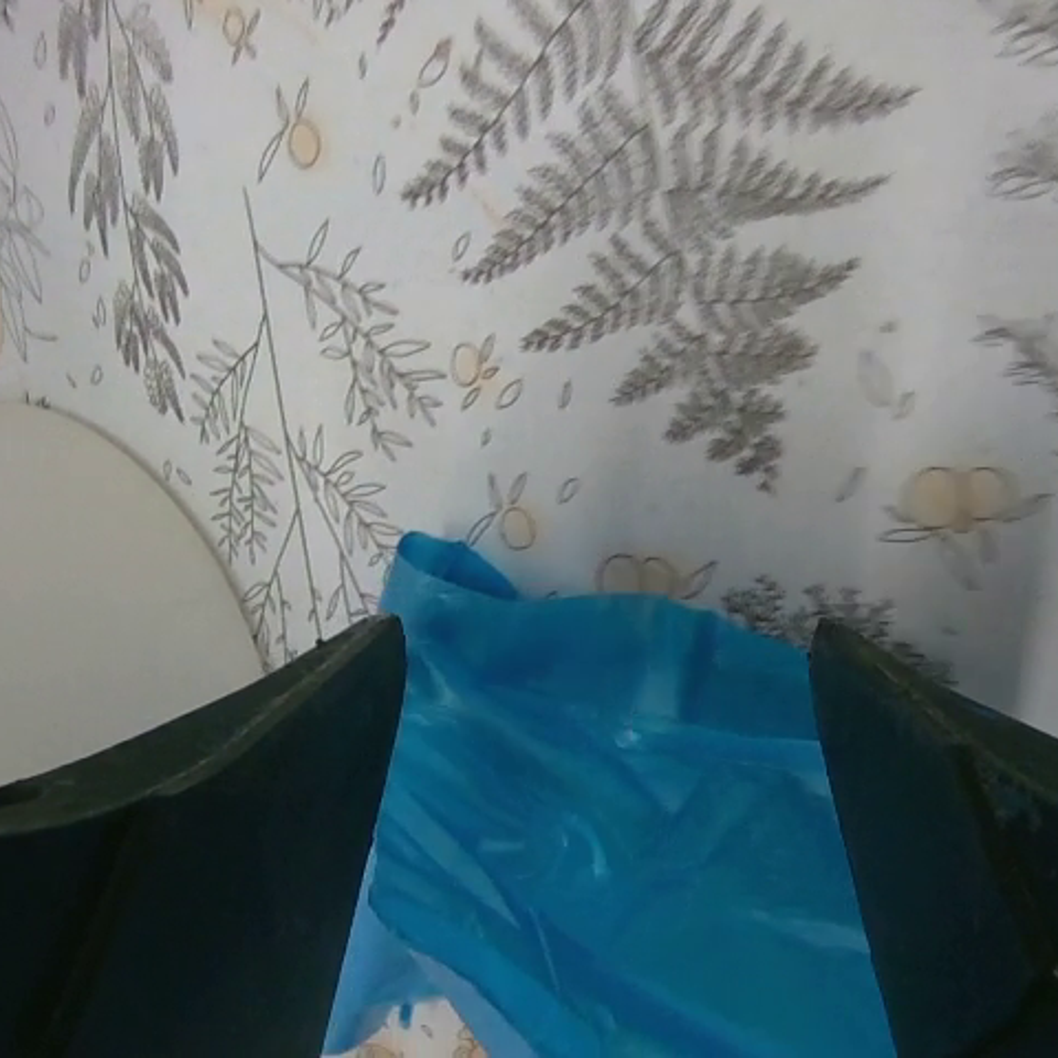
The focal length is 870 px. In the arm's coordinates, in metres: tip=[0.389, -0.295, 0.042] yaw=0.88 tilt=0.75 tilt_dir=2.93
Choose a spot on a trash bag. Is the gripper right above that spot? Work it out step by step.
Trash bag: at (611, 860)
Spot straight below the gripper: (640, 616)
Offset right in the picture ≈ -0.003 m
Offset up in the picture ≈ -0.049 m
Picture right, in the arm's axes = (cos(yaw), sin(yaw)) = (cos(0.88), sin(0.88)) = (0.637, 0.771)
Picture up, in the arm's axes = (-sin(yaw), cos(yaw)) = (-0.771, 0.637)
Move = offset right × picture right + offset up × picture up = -0.003 × (0.637, 0.771) + (-0.049) × (-0.771, 0.637) = (0.036, -0.034) m
Target = tip + move = (0.389, -0.295) + (0.036, -0.034) = (0.425, -0.329) m
Distance to move = √(0.036² + (-0.034)²) = 0.050 m
Lined up (within 0.02 m)? 0.050 ≥ 0.02, so no
